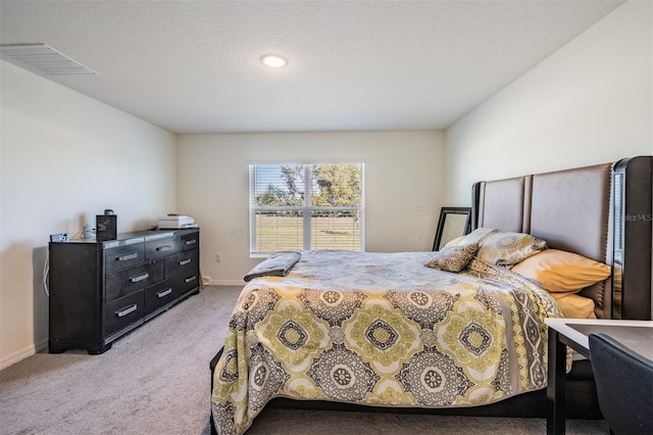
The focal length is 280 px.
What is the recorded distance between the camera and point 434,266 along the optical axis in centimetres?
217

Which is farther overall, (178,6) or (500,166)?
(500,166)

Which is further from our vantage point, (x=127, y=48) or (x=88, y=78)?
(x=88, y=78)

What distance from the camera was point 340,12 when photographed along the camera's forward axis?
1.58 m

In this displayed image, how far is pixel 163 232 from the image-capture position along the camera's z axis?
128 inches

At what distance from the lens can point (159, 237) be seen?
10.2 feet

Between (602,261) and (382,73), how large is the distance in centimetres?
192

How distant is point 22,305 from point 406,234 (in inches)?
164

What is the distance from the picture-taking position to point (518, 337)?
1435 mm

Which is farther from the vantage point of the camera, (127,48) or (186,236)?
(186,236)

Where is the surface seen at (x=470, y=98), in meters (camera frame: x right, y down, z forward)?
(1.49, -1.23, 2.87)

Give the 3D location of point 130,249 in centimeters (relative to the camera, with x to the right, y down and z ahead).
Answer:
(-188, 31, 267)

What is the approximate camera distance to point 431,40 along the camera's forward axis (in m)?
1.83

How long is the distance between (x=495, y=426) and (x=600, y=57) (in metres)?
2.22

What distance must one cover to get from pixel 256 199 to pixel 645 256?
4020 millimetres

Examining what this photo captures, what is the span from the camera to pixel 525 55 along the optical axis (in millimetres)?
2035

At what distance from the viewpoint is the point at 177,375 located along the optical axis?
2014mm

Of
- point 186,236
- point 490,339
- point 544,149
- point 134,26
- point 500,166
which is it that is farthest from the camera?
point 186,236

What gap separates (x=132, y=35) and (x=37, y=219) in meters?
1.79

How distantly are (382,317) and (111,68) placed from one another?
2.76 metres

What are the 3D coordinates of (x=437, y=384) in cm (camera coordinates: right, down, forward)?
(57, 85, 142)

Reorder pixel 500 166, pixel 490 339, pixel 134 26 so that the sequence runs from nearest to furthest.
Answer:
pixel 490 339
pixel 134 26
pixel 500 166

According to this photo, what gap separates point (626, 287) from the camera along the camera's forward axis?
1.38 metres
